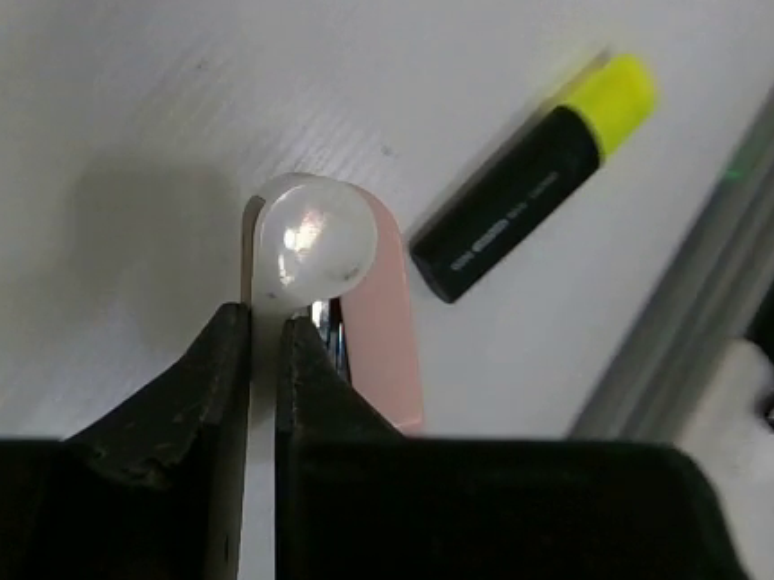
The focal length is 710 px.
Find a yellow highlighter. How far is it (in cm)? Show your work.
Pixel: (604, 105)
Edges: (510, 148), (563, 202)
Span in pixels = sqrt((563 - 510)^2 + (202 - 148)^2) = 76 px
Actual span: about 2.5 cm
Depth = focal length * actual span / span in pixels = 710 * 2.5 / 76 = 23.4 cm
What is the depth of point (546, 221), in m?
0.249
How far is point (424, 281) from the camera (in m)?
0.227
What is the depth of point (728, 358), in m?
0.307
